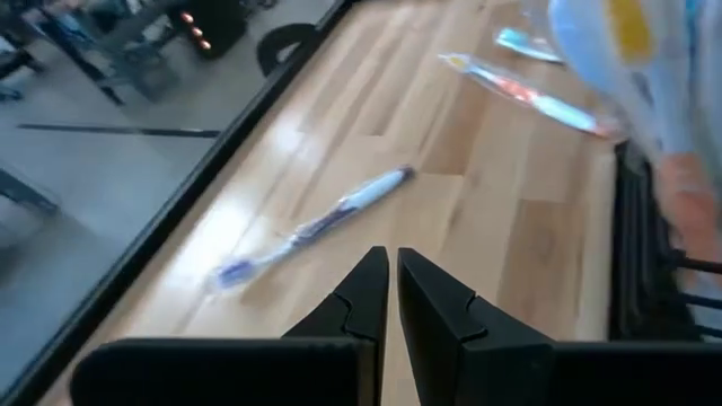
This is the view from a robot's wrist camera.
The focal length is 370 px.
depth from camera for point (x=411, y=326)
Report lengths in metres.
0.091 m
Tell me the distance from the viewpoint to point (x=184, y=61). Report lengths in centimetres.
338.3 cm
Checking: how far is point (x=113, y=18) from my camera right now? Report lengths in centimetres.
289.8 cm
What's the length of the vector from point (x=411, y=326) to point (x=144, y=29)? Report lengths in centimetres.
379.5 cm
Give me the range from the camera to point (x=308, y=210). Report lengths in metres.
0.333 m
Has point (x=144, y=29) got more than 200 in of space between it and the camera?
no
